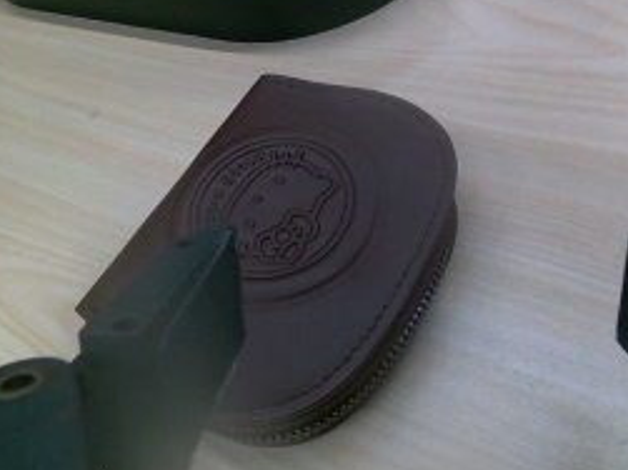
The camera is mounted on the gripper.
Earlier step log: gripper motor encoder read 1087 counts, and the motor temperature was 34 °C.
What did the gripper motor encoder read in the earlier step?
The gripper motor encoder read 1087 counts.
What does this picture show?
A dark brown zippered case embossed with a cartoon cat face lies on a pale wood-grain surface, with part of a dark gripper in front of it.
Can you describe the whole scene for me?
A dark brown, leather-look case with a rounded end, a zipper and an embossed cat face with a bow rests on a light wood-grain surface. A dark gripper finger reaches in from the lower left and covers part of the case. A dark object with a curved edge is partly visible at the top, and another dark shape shows at the right edge.
Tell me how far into the scene the spot at column 579, row 198 sits, measured from the camera. Reply in plain English.
16 cm or so.
How far is the spot at column 183, row 341 from where the picture was taken? Reply in plain English.
7 cm or so.
Camera distance of the brown leather coin pouch seen at column 316, row 236? Reply in plain English.
Roughly 15 cm.
